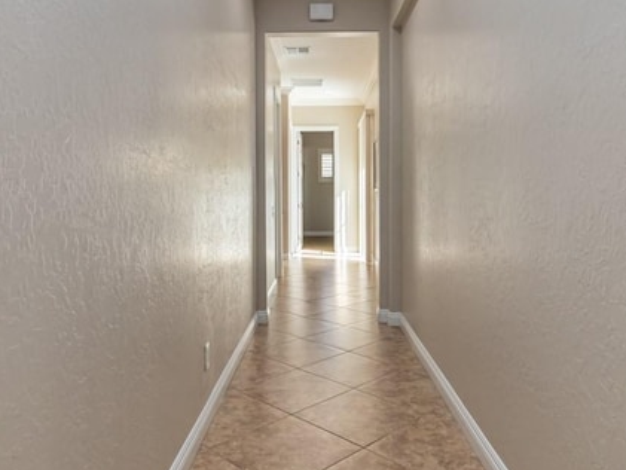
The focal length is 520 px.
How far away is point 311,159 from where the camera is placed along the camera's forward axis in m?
13.5

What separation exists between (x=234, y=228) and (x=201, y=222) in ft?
2.96

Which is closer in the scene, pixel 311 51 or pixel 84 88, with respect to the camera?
pixel 84 88

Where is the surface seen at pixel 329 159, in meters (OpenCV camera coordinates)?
(0.43, -1.97, 13.40)

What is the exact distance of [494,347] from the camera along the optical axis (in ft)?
6.49

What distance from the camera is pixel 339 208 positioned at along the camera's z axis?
30.5 feet

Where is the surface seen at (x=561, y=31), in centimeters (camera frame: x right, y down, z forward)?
(67, -55, 136)

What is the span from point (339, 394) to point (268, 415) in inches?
17.8

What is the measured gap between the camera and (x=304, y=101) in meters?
9.00

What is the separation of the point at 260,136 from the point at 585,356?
3.29m

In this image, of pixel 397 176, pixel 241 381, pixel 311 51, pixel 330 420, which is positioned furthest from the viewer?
pixel 311 51

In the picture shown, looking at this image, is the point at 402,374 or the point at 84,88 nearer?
the point at 84,88

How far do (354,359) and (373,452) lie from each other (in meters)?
1.24

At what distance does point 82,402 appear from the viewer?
1.14m

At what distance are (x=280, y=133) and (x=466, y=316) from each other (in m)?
4.86

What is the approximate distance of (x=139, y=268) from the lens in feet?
4.87

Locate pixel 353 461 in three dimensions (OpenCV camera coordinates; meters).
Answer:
(0.16, 0.92, 2.13)

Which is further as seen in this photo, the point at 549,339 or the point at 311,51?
the point at 311,51

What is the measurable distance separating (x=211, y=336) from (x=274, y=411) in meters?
0.50

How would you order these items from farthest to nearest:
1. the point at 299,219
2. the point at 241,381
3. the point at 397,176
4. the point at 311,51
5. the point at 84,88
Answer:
the point at 299,219 → the point at 311,51 → the point at 397,176 → the point at 241,381 → the point at 84,88

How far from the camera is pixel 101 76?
1.21 m

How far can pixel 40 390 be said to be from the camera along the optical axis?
97cm

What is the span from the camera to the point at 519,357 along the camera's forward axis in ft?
5.66
